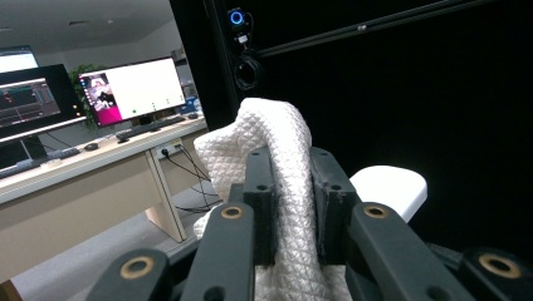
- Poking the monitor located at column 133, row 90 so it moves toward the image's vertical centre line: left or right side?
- left
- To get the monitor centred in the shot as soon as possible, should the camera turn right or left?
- left
